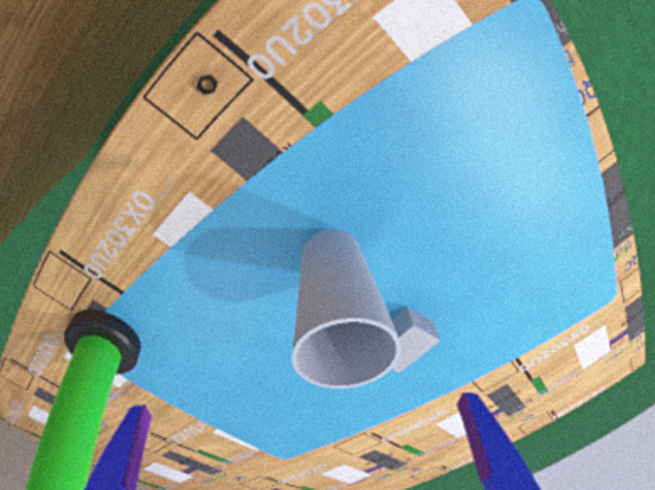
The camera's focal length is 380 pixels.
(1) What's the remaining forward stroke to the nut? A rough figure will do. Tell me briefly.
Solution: About 20 cm.
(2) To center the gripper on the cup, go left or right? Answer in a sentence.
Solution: Pretty sure it's right.
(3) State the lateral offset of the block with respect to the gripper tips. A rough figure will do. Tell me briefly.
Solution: 11 cm right, roughly.
